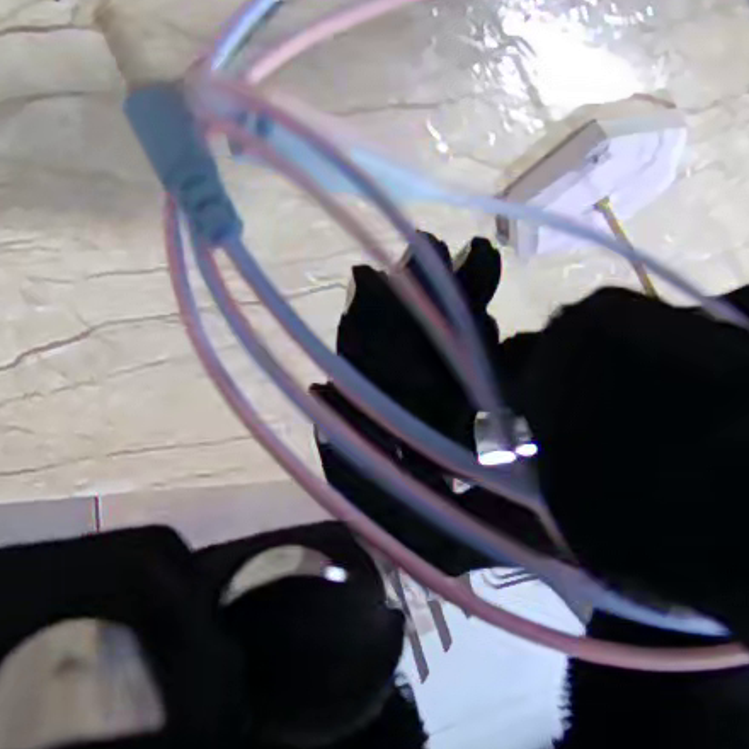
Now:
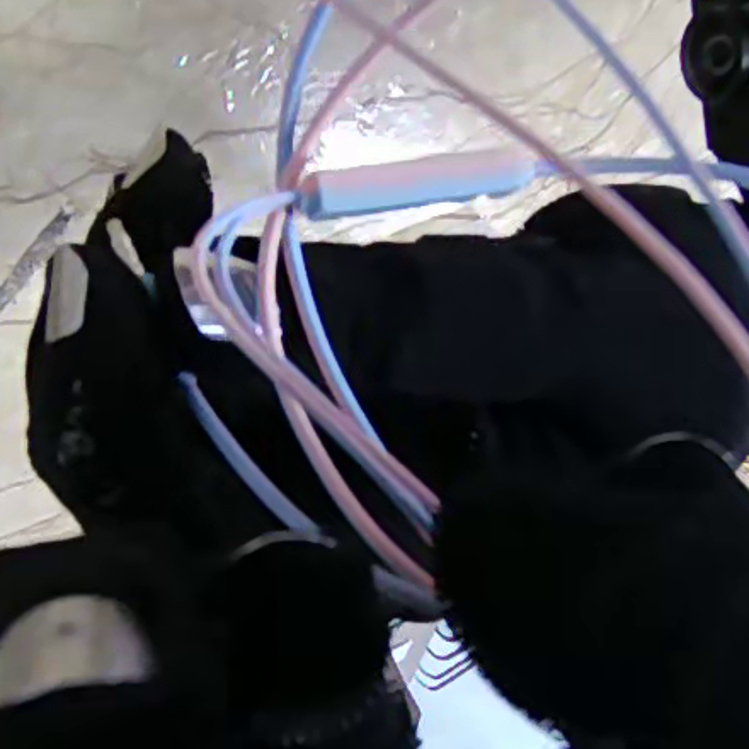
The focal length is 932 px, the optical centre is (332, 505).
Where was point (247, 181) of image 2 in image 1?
[459, 8]
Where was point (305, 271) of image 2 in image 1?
moved
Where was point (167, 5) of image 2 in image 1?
out of view
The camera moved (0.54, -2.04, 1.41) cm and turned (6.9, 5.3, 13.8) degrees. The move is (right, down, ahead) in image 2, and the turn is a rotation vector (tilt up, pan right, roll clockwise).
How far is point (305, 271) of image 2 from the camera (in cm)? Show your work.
Same point in image 1: it moved, so can't triangulate
Estimated depth ~ 13.4 cm
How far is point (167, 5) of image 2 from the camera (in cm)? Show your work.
Same point in image 1: out of view, so can't triangulate
Estimated depth ~ 24.6 cm
